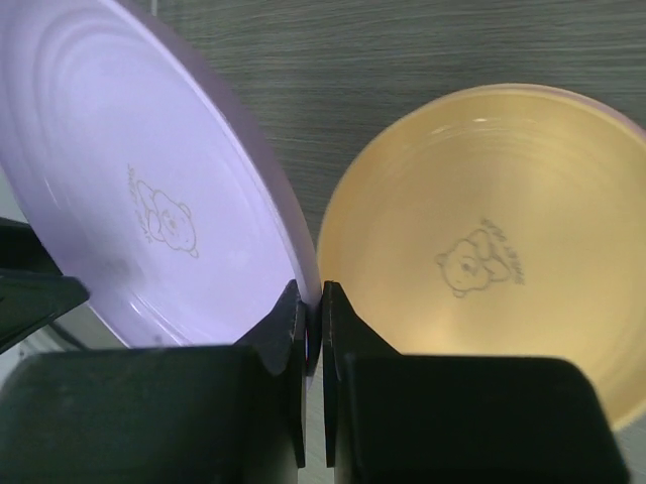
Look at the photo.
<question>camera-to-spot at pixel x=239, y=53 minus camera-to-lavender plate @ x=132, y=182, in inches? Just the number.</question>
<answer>8</answer>
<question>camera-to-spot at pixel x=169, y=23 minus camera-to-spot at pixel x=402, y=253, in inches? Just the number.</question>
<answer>7</answer>
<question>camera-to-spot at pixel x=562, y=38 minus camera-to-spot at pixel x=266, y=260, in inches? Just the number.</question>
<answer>3</answer>
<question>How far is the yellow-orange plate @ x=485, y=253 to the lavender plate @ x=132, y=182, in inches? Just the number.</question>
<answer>8</answer>
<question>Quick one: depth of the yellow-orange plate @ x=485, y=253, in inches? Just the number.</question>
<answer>9</answer>
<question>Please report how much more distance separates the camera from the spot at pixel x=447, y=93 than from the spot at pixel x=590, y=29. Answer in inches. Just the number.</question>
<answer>2</answer>
